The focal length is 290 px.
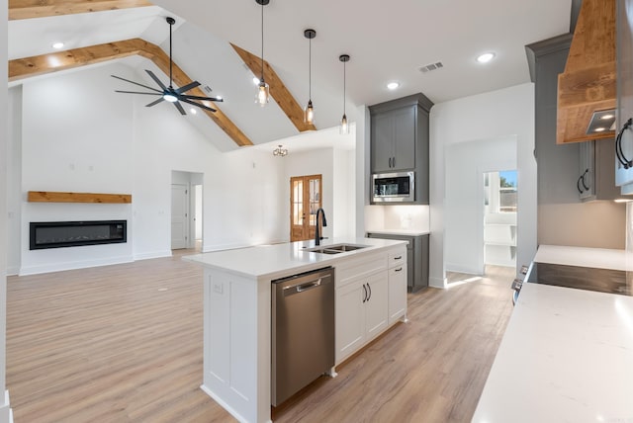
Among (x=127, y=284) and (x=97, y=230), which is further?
(x=97, y=230)

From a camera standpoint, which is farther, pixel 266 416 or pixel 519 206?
pixel 519 206

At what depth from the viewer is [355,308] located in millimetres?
2436

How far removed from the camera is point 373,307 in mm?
2676

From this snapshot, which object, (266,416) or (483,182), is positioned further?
(483,182)

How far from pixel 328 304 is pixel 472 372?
4.17 ft

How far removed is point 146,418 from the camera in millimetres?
1799

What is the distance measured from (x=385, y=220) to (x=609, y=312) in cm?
421

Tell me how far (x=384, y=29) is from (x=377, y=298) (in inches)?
99.9

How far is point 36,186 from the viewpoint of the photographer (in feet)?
18.5

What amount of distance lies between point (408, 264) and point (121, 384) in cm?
356

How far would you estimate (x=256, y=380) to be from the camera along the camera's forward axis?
1675mm

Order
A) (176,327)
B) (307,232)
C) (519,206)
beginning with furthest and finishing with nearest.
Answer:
(307,232), (519,206), (176,327)

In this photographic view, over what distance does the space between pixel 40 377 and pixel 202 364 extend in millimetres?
1181

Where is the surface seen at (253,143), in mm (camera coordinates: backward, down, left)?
(-7828, -1810, 1678)

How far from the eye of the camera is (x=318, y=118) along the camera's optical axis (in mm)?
6078

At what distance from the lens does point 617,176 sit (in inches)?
45.1

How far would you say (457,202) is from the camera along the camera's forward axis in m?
5.61

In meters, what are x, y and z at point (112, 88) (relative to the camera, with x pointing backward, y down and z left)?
(-6.59, -2.77, 4.60)

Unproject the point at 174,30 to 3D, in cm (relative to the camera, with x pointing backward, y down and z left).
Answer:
(-548, -339, 265)

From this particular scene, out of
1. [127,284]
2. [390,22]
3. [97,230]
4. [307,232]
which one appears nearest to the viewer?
[390,22]

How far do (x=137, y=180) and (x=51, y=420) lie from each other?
6.30 metres

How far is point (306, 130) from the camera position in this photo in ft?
21.1
